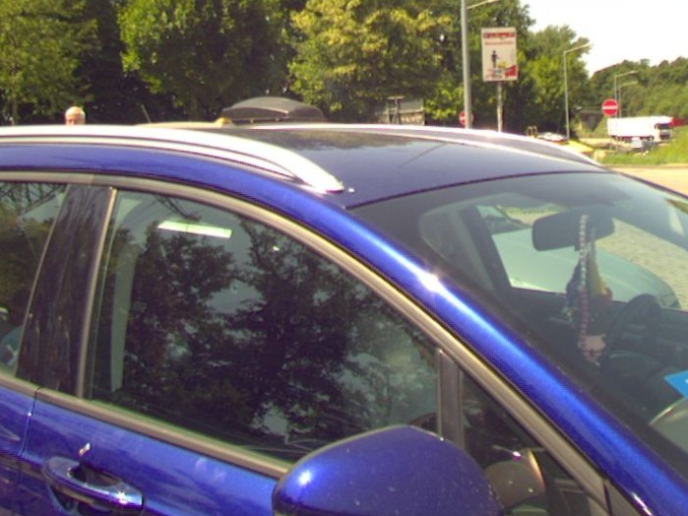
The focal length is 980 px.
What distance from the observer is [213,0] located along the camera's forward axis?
33.7m

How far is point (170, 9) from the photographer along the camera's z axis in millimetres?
34275

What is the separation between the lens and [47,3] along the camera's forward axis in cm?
3234

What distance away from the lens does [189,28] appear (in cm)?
3359

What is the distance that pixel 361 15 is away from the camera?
78.8 ft

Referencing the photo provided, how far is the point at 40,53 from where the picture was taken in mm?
31323

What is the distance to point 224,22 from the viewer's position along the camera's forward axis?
3383cm

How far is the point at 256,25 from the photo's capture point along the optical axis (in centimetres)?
3530

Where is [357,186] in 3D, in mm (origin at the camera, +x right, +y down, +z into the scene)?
(33, -178, 2512)

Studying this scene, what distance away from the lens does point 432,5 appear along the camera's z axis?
951 inches
